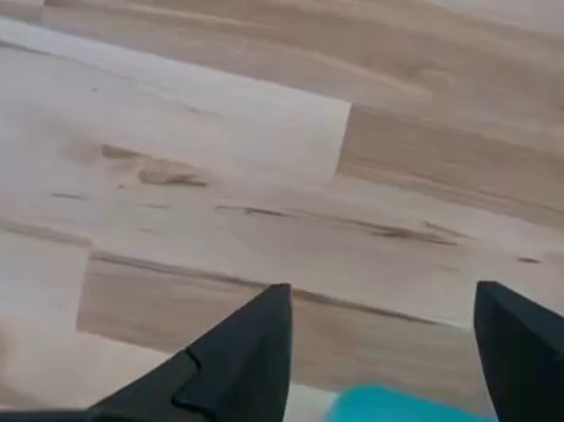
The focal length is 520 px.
[request] How far does the green tray at (382, 419) lie from the point of view of this shot?
[reply] 8.0 in
[request] Depth of pixel (188, 92) from the viewer?
[reply] 9.4 in
[request] Roughly how far is pixel (94, 386) from the green tray at (382, 419) in the actual scene?
[reply] 5.4 in
[request] Measure pixel (91, 308) to pixel (309, 295), straight line.
[reply] 4.0 in
[request] Guess how far pixel (437, 129) is from the lens.
[reply] 8.9 in
